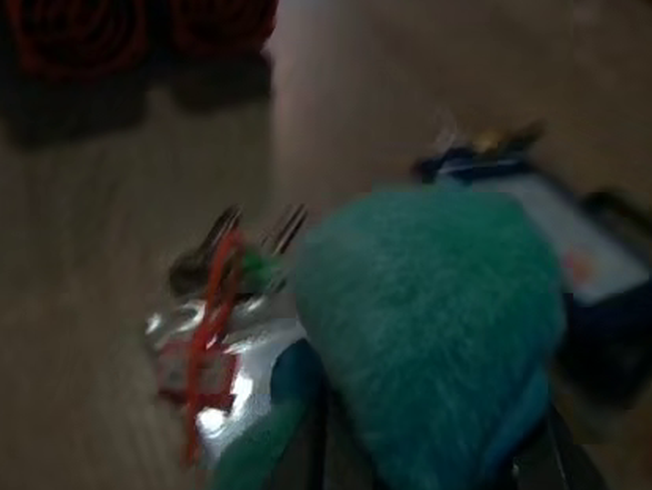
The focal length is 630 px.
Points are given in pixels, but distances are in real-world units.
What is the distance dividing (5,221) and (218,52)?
151 mm

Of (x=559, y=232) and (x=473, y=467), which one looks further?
(x=559, y=232)

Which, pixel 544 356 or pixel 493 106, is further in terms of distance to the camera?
pixel 493 106

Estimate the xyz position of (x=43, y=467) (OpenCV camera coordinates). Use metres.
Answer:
(-0.081, 0.064, 0.183)

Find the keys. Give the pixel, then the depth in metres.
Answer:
[230,240], 0.253 metres

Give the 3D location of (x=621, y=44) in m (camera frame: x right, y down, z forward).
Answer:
(0.209, -0.142, 0.436)

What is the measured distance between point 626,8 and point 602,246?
0.318m

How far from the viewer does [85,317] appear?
221mm

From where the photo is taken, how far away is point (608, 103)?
0.376 m

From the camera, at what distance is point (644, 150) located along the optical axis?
34.3 cm

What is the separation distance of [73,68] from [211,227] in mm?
119

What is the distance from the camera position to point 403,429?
7.3 cm

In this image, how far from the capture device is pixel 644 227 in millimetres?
291

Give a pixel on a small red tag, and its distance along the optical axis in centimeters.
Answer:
(197, 371), 21.0 centimeters

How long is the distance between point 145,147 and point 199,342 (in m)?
0.111

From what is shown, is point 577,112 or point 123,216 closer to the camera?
point 123,216

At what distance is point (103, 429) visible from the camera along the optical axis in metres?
0.193

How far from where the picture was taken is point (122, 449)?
18.9cm

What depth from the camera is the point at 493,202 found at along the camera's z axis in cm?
9.9
